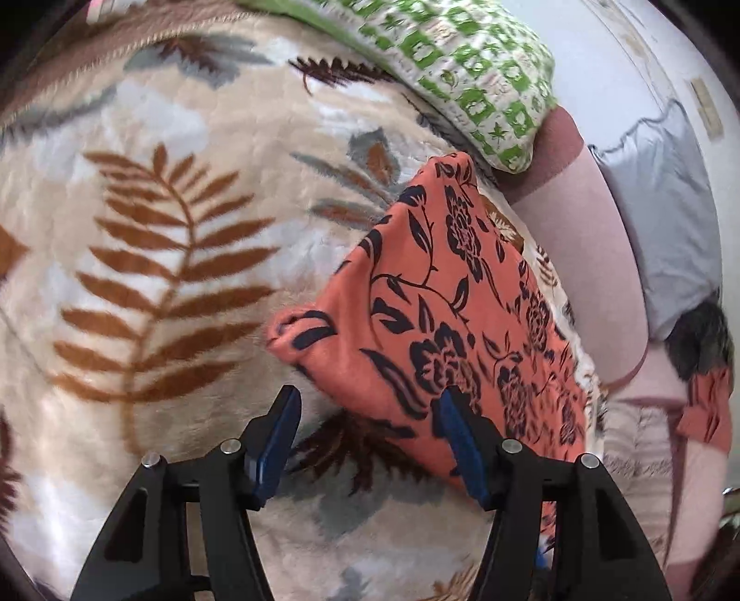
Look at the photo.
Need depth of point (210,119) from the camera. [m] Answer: 0.138 m.
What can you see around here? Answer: There is a leaf-print blanket, a floral-patterned cloth, a green and white patterned pillow, a grey pillow, pink cushions and a black gripper.
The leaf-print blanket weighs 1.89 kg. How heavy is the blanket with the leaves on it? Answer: 1.89 kg
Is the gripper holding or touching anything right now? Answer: Nothing clearly gripped; its jaws are open beside the fabric
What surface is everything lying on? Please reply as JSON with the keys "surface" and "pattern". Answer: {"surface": "soft blanket", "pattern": "leaves"}
